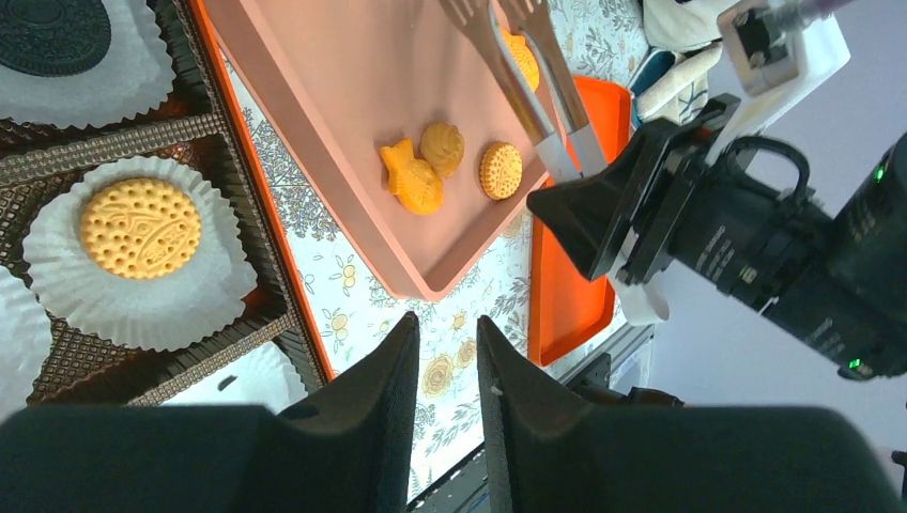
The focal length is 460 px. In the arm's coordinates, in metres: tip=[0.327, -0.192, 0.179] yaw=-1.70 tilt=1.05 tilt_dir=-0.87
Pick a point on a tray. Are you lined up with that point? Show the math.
Tray: at (360, 70)
Where the gripper would land if lowered straight down: (253, 267)
Error right in the image ≈ 0.082 m
Error up in the image ≈ 0.112 m
Image right, in the arm's axes = (cos(yaw), sin(yaw)) = (cos(-1.70), sin(-1.70)) = (-0.129, -0.992)
Image up, in the arm's axes = (-sin(yaw), cos(yaw)) = (0.992, -0.129)
Move = error right * image right + error up * image up = 0.082 * (-0.129, -0.992) + 0.112 * (0.992, -0.129) = (0.101, -0.096) m
New position = tip + move = (0.327, -0.192) + (0.101, -0.096) = (0.428, -0.288) m
Distance to move = sqrt(0.101^2 + (-0.096)^2) = 0.139 m
Lined up (within 0.02 m)? 0.139 >= 0.02, so no
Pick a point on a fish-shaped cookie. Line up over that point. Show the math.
Fish-shaped cookie: at (417, 186)
Where the gripper would land if lowered straight down: (253, 267)
Error right in the image ≈ 0.116 m
Error up in the image ≈ 0.039 m
Image right, in the arm's axes = (cos(yaw), sin(yaw)) = (cos(-1.70), sin(-1.70)) = (-0.129, -0.992)
Image up, in the arm's axes = (-sin(yaw), cos(yaw)) = (0.992, -0.129)
Move = error right * image right + error up * image up = 0.116 * (-0.129, -0.992) + 0.039 * (0.992, -0.129) = (0.024, -0.120) m
New position = tip + move = (0.327, -0.192) + (0.024, -0.120) = (0.351, -0.312) m
Distance to move = sqrt(0.024^2 + (-0.120)^2) = 0.122 m
Lined up already (within 0.02 m)? 0.122 >= 0.02, so no
